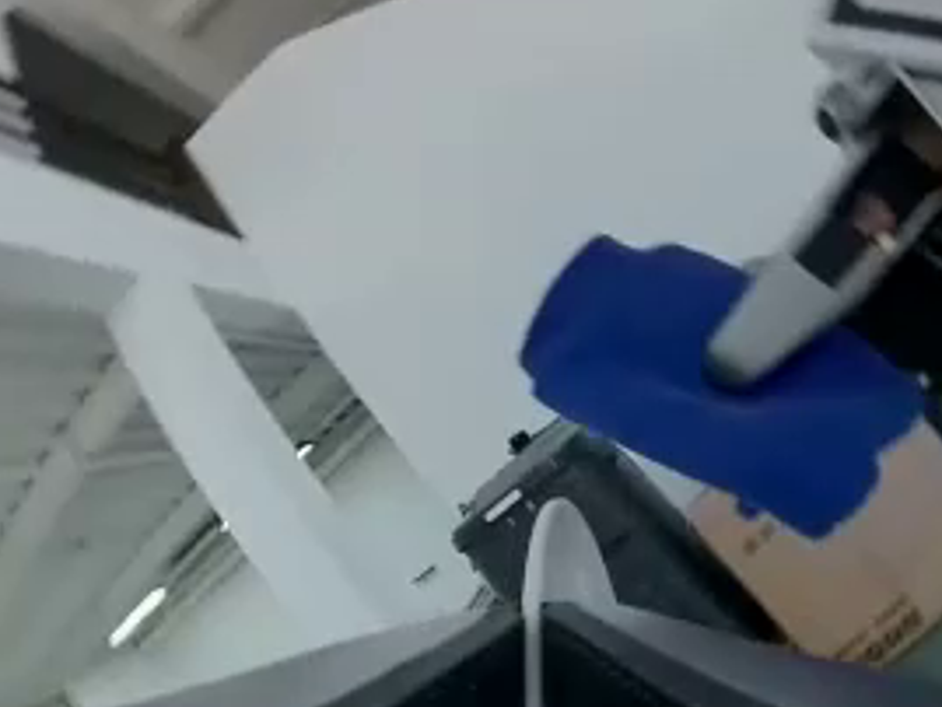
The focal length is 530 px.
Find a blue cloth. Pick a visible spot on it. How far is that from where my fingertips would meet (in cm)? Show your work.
Where the fingertips would meet: pixel (564, 602), depth ≈ 11.0 cm
Blue cloth: pixel (621, 327), depth ≈ 20.9 cm
Forward = object depth - fingertip depth = 20.9 - 11.0 = 9.9 cm
Right of the fingertips ≈ 2.9 cm
Down from the fingertips ≈ -6.7 cm
Total distance = √(forward² + right² + down²) = √(9.9² + 2.9² + (-6.7)²) = 12.3 cm
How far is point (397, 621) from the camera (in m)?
1.435
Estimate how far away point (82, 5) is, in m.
2.555
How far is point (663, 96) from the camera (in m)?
2.351
